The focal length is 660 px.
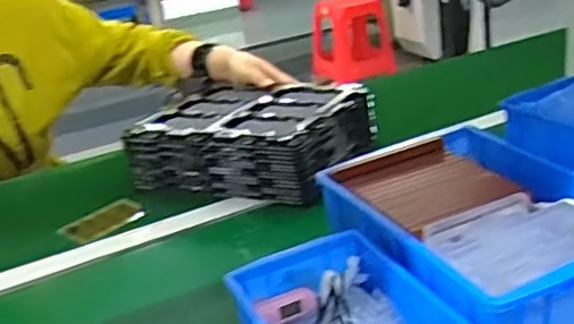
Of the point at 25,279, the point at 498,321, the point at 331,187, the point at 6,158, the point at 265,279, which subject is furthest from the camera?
the point at 6,158

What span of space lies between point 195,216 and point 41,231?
18.5 centimetres

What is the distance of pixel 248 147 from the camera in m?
0.82

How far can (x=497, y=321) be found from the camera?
474mm

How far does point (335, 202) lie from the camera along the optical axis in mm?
684

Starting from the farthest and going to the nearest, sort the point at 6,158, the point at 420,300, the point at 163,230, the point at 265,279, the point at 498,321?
the point at 6,158 → the point at 163,230 → the point at 265,279 → the point at 420,300 → the point at 498,321

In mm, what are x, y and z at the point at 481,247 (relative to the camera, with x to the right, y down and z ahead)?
(159, 70, 527)

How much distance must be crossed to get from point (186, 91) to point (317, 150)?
0.40m

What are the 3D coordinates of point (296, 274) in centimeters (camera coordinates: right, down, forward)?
(0.9, 10.4, 61.1)

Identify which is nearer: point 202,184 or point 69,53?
point 202,184

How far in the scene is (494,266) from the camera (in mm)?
509

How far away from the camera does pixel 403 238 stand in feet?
1.87

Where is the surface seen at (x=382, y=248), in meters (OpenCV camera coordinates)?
(0.088, 0.080, 0.606)

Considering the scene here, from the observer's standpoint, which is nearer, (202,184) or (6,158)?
(202,184)

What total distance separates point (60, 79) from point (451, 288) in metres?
0.85

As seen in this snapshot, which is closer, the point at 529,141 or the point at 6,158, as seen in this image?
the point at 529,141

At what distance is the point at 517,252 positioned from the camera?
0.52 m

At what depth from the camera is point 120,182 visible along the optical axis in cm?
93.9

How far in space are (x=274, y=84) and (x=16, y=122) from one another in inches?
16.02

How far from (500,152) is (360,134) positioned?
0.29m

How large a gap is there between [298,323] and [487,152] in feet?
1.01

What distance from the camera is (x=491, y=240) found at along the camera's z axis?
0.53 meters

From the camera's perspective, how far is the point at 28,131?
111.3 centimetres
